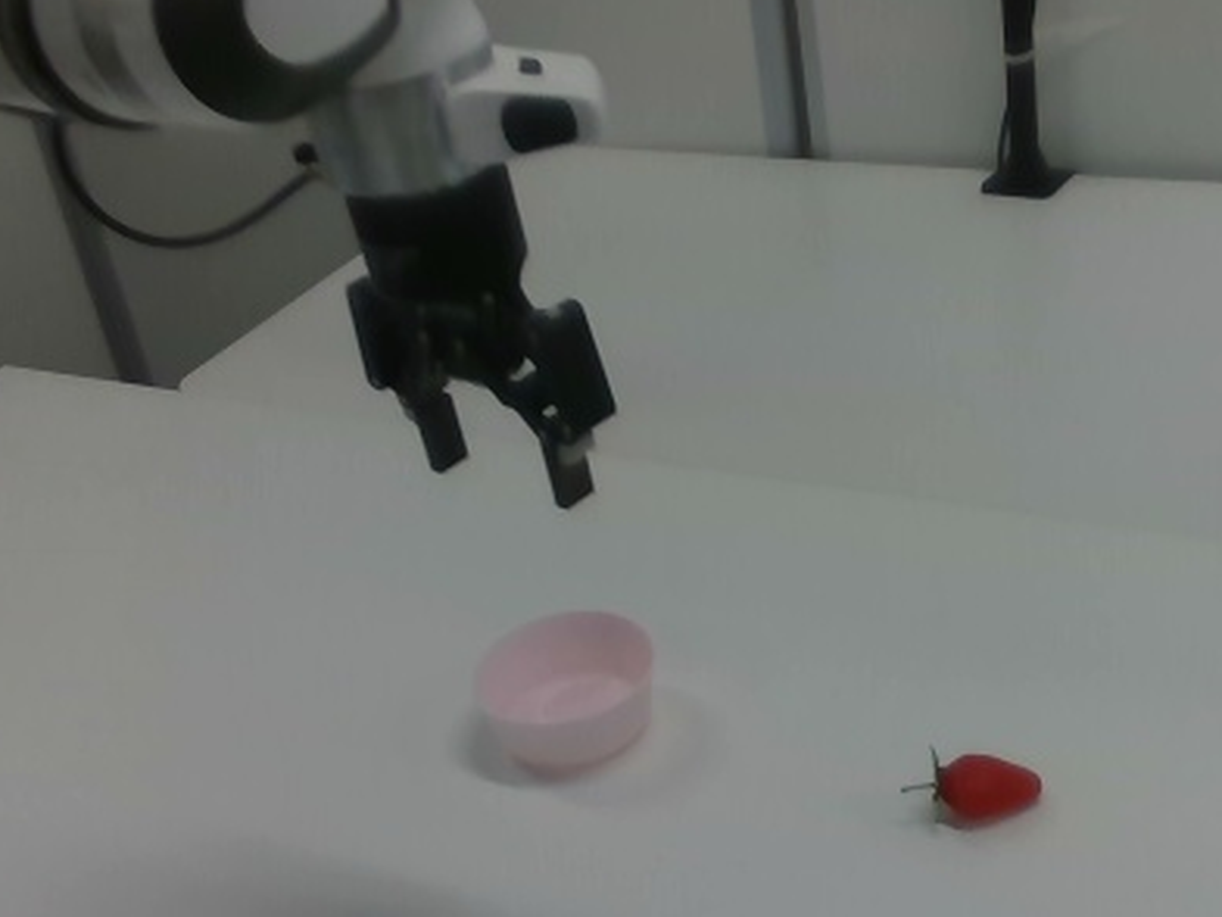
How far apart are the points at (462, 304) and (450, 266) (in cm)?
3.1
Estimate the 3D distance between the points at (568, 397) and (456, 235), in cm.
8.8
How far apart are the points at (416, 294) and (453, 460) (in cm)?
13.5
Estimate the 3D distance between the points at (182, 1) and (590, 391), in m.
0.260
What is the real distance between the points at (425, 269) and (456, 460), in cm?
14.9
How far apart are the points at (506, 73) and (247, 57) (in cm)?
14.1
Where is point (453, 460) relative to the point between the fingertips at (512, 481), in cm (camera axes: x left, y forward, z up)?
3.4, 2.6, 1.2
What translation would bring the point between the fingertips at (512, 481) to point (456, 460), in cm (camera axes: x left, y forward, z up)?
3.2, 2.7, 1.3
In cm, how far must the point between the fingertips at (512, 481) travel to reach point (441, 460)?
4.5
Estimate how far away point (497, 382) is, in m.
0.882
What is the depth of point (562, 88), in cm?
82.0
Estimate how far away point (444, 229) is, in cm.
84.1
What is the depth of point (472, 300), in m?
0.871
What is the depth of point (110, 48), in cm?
72.2
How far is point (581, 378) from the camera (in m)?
0.881
